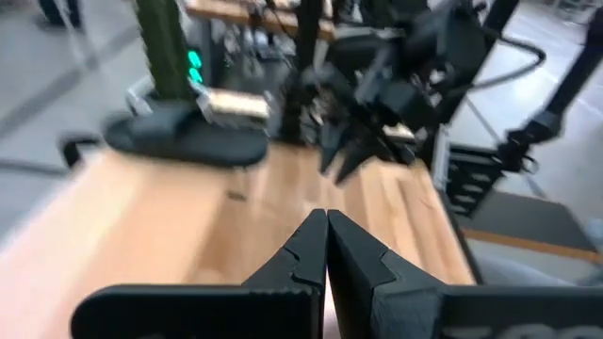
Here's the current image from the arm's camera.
How far are the spot at pixel (272,75) and the spot at pixel (112,25) from each other?
A) 2.85 m
B) 1.98 m
B)

What is the distance between the spot at pixel (219,237) and the spot at pixel (66,49), measured point to point?
A) 0.81 m
B) 1.62 m
C) 0.40 m
D) 3.24 m
D)

I'd like the distance from the camera to the spot at pixel (112,25).
A) 1.85 m
B) 3.30 m
B)

Measured from the camera, is the spot at pixel (55,262) farther than the spot at pixel (272,75)?
A) Yes
B) No
B)

As seen in the photo, which lies farther from the camera: the spot at pixel (488,123) or the spot at pixel (523,88)?
A) the spot at pixel (523,88)
B) the spot at pixel (488,123)
A)

Pick the farther one: the spot at pixel (219,237) or the spot at pixel (66,49).
A) the spot at pixel (66,49)
B) the spot at pixel (219,237)
A)

Give the 3D distance separating the spot at pixel (523,88) and the spot at pixel (488,123).
A) 4.14 m
B) 1.38 m
C) 1.99 m
D) 2.87 m
B)

